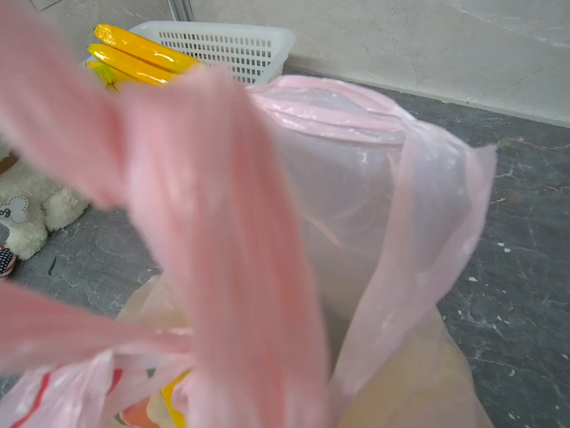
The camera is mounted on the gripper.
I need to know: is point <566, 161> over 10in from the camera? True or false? true
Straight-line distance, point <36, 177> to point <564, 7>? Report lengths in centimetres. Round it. 66cm
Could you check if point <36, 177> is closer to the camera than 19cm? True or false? false
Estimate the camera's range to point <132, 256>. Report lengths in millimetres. 351mm
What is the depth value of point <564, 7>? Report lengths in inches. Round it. 15in
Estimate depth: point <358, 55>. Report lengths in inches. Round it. 20in
